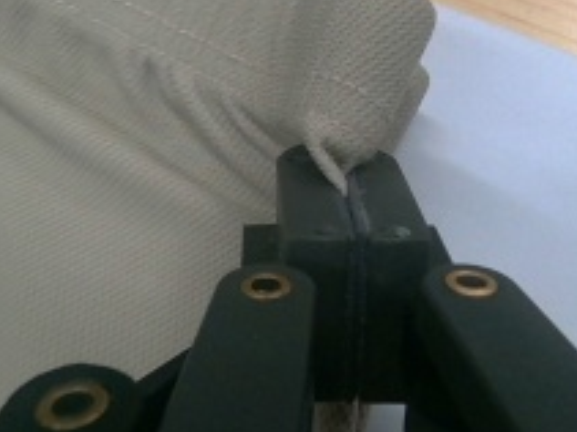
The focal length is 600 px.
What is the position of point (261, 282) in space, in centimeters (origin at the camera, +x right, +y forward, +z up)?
(-0.3, 7.5, -0.8)

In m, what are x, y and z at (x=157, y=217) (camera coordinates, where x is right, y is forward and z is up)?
(-0.024, 0.107, 0.000)

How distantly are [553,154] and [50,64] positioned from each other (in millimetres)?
103

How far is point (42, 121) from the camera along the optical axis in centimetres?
11.5

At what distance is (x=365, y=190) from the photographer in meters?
0.093

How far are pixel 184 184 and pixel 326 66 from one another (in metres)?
0.034

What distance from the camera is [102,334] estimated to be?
0.325 feet

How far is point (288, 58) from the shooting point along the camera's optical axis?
10.4 centimetres

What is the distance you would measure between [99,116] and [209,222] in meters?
0.032

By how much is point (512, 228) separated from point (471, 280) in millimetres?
43

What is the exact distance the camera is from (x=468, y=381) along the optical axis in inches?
2.39

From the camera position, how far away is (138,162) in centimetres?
11.1

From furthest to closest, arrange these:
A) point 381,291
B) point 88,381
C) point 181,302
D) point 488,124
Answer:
point 488,124
point 181,302
point 381,291
point 88,381

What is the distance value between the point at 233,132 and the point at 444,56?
0.054 m

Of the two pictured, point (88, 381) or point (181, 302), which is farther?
point (181, 302)

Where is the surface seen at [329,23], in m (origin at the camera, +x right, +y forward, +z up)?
(0.007, 0.095, 0.031)

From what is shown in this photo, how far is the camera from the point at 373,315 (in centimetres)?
8.2

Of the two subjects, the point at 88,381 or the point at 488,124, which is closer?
the point at 88,381

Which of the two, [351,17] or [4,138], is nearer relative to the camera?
[351,17]

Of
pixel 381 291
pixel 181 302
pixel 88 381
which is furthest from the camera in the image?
pixel 181 302

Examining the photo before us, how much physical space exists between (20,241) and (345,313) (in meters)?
0.061

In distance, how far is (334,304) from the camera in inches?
3.20

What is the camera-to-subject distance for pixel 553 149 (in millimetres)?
120
